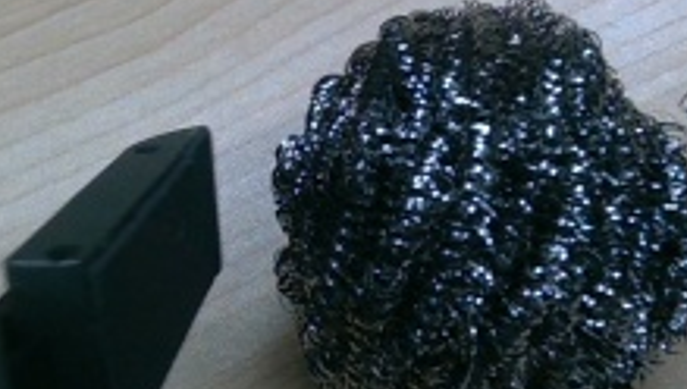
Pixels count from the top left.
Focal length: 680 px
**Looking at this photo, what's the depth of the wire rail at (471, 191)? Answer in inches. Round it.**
wire rail not visible

